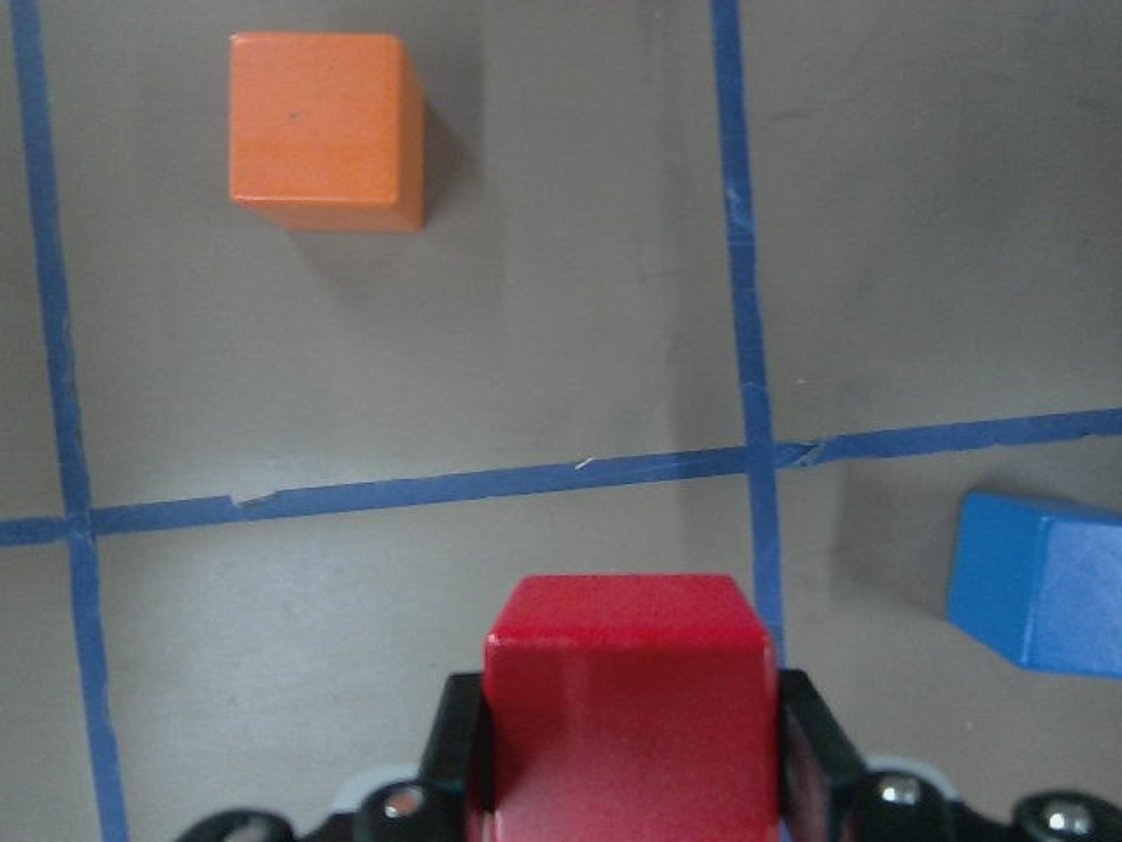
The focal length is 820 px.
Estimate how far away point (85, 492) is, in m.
0.29
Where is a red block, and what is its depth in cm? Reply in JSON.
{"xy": [633, 685], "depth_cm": 14.2}
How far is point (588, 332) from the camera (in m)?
0.29
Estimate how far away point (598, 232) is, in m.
0.29
